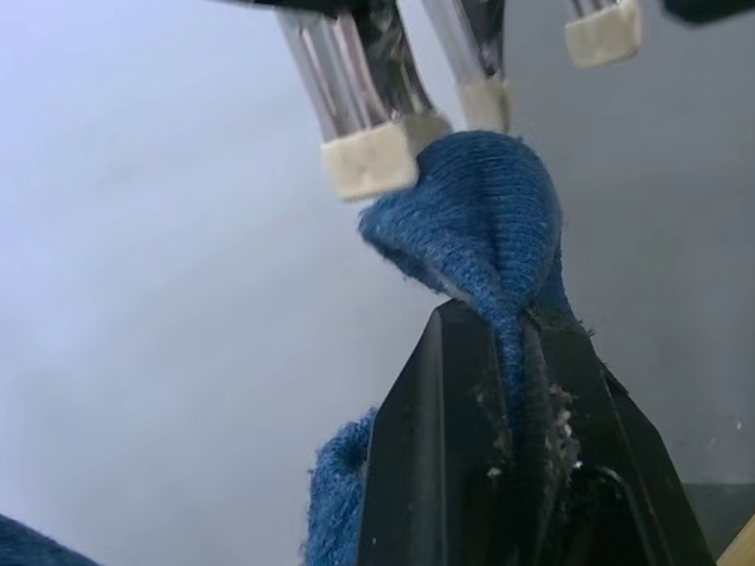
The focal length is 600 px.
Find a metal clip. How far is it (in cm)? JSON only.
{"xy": [376, 115], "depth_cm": 10.1}
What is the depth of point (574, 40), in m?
0.156
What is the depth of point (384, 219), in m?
0.097
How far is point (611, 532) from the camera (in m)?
0.061
